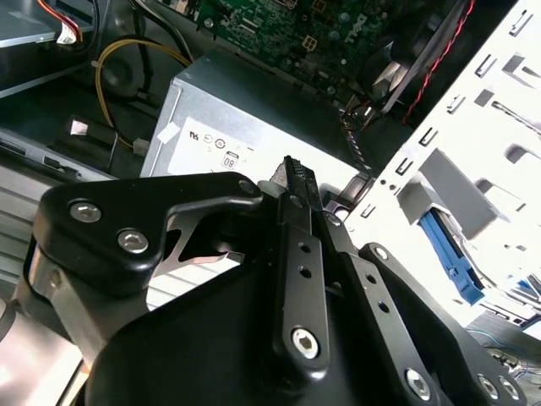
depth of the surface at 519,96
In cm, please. The surface at 519,96 appears at a camera distance of 33.3 centimetres.
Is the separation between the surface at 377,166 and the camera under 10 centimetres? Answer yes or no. No
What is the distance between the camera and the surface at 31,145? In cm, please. The camera sees the surface at 31,145 at a depth of 21.0 centimetres.
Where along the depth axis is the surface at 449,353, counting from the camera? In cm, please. Relative to the camera, the surface at 449,353 sits at a depth of 8.1 centimetres.
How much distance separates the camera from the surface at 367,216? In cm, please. Looking through the camera, the surface at 367,216 is about 22.4 centimetres away.
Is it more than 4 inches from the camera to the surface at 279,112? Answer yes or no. Yes
